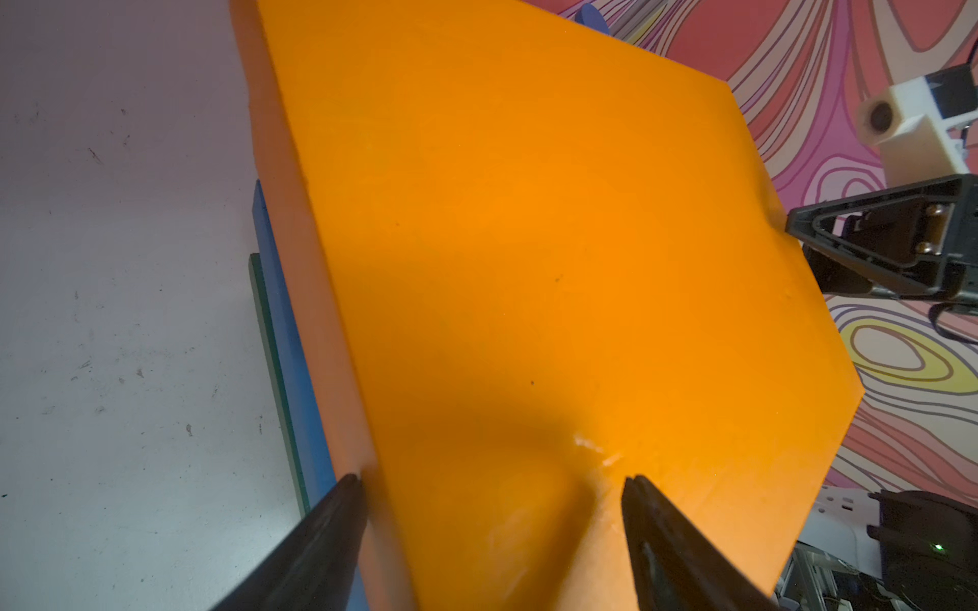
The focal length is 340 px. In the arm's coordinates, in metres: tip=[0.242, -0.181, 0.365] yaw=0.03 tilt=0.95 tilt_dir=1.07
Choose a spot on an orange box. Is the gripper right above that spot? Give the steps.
Orange box: pixel (562, 314)
Going straight down, the gripper lands at: (489, 493)
Gap right in the picture ≈ 0.019 m
Gap up in the picture ≈ 0.048 m
Picture right, in the arm's axes = (cos(yaw), sin(yaw)) = (cos(0.03), sin(0.03)) = (1.000, 0.030)
Picture up, in the arm's axes = (-sin(yaw), cos(yaw)) = (-0.030, 1.000)
Move = gap right * picture right + gap up * picture up = 0.019 * (1.000, 0.030) + 0.048 * (-0.030, 1.000) = (0.018, 0.049) m
Target = tip + move = (0.242, -0.181) + (0.018, 0.049) = (0.260, -0.132) m
Distance to move = sqrt(0.018^2 + 0.049^2) = 0.052 m
Lined up (within 0.02 m)? 0.052 >= 0.02, so no
